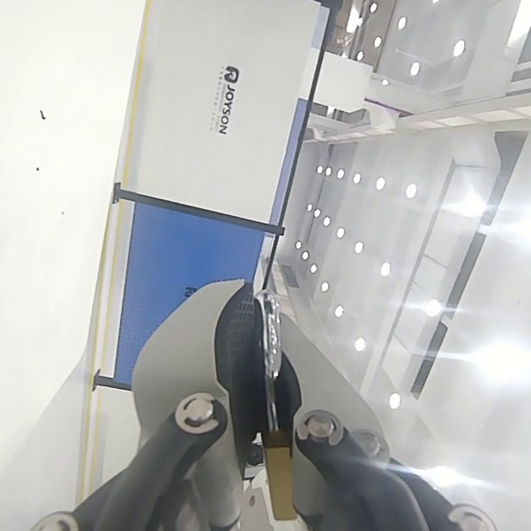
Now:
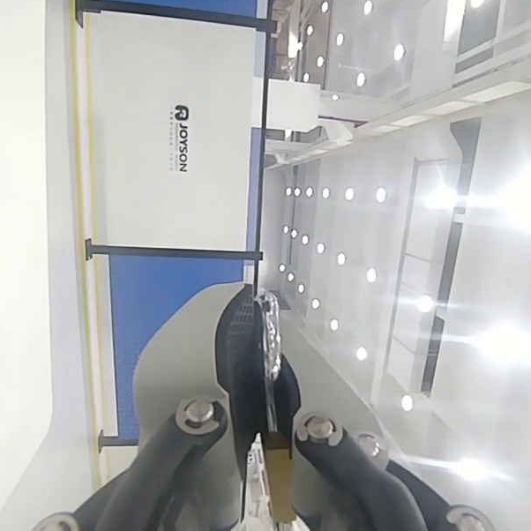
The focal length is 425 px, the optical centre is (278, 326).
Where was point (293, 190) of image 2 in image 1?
[324, 169]
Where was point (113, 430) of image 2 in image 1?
[109, 372]
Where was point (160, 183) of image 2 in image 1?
[197, 140]
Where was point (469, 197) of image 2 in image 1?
[499, 209]
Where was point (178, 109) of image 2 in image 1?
[229, 70]
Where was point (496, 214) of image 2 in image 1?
[521, 232]
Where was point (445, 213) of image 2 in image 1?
[471, 221]
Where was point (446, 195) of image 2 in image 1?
[476, 203]
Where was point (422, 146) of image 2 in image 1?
[462, 150]
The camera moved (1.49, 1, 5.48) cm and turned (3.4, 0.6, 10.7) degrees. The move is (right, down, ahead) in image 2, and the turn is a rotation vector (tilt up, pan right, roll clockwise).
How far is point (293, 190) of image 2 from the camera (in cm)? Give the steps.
Same point in image 1: (324, 169)
Lens distortion: small
With the camera's turn undone = (324, 169) rotated by (-3.4, -0.6, -10.7) degrees = (292, 192)
Parallax in y = 192 − 190 = 2 px, too small to triangulate
Depth by eye ≈ 712.0 cm
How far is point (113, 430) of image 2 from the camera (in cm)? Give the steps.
Same point in image 1: (109, 372)
Lens distortion: small
With the camera's turn undone = (109, 372) rotated by (-3.4, -0.6, -10.7) degrees = (116, 429)
Parallax in x = 116 − 113 = 3 px, too small to triangulate
Depth by eye ≈ 351.7 cm
